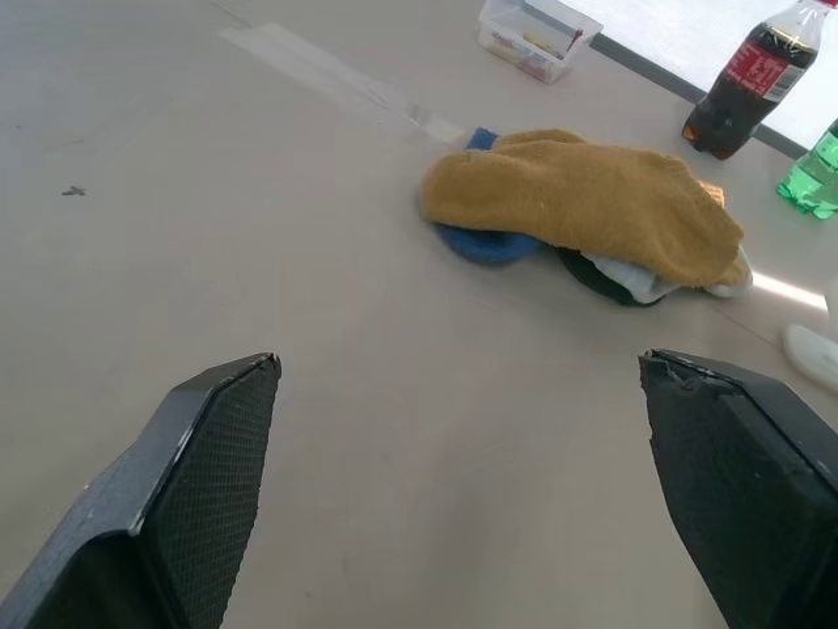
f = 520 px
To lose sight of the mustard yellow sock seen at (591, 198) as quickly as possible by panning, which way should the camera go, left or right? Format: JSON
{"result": "left"}
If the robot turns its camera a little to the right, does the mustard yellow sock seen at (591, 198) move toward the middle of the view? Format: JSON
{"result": "yes"}
